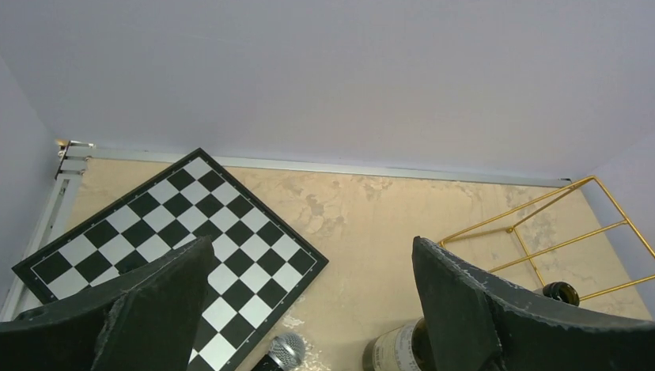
Question: Find the depth of the spot at <48, 321>. Roughly is fine.
Answer: 62 millimetres

Question: As seen in the photo, which lies farther from the camera: the spot at <301, 206> or the spot at <491, 341>?
Answer: the spot at <301, 206>

Question: Depth-wise, which is further back, the spot at <482, 239> or the spot at <152, 78>?
Answer: the spot at <482, 239>

Question: 430 millimetres: is the spot at <321, 162> farther than that from the camera? Write 1 for yes and 0 for no.
Answer: 1

